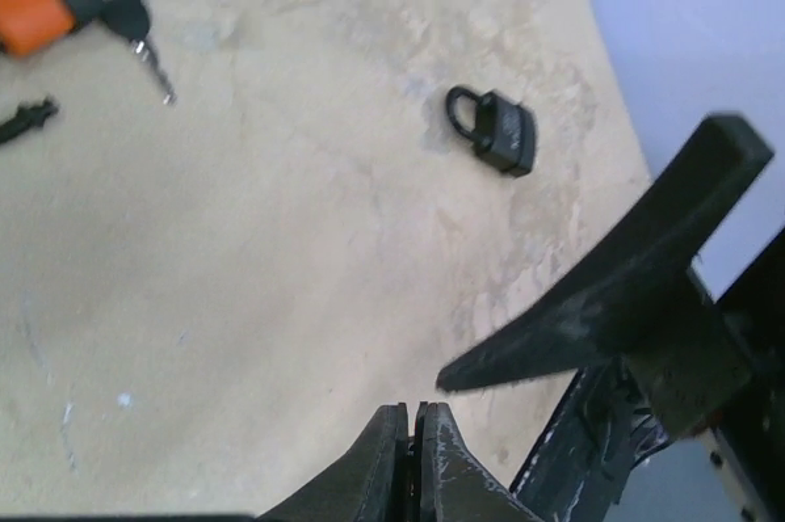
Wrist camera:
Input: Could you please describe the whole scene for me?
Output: A worn, beige surface with scuffs and stains fills most of the view, with a black padlock near the top and an orange and black object partly visible in the top left corner. A dark, angular object juts in from the right, and the dark tips of a gripper show at the bottom edge. A pale bluish area can be seen beyond the surface at the upper right.
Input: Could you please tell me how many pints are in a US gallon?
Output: 8 pints
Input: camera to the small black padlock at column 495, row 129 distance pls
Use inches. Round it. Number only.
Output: 17
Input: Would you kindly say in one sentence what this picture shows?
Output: It shows a close view from above a worn surface holding a black padlock and a few partly visible items, with dark gripper tips at the bottom.
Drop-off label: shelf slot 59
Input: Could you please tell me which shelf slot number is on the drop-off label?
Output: Slot 59
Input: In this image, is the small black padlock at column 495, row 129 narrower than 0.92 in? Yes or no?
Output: No.
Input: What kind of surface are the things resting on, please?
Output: A worn, stained beige surface
